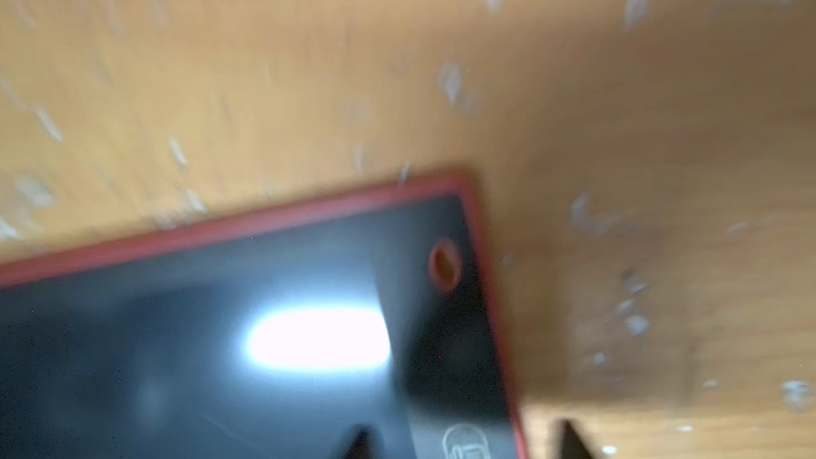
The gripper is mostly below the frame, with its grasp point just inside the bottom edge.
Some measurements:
Say whether the tablet near <177, 386> is left of the gripper.
[A] No
[B] Yes
[B]

How far does the camera sit from the tablet near <177, 386>?
[A] 21.6cm
[B] 40.2cm
[C] 11.6cm
[D] 6.2cm
[C]

